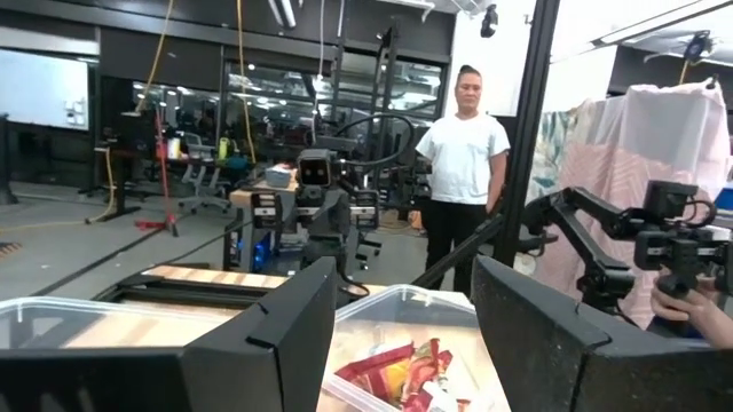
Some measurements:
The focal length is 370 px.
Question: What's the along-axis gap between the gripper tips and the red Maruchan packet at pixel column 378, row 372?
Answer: It's 20.8 centimeters.

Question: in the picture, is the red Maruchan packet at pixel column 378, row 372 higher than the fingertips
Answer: No.

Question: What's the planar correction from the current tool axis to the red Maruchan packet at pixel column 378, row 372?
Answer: The gripper should go 0.2 centimeters left and 23.7 centimeters down.

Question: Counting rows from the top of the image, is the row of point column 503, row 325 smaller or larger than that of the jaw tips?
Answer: The row number is larger for point column 503, row 325.

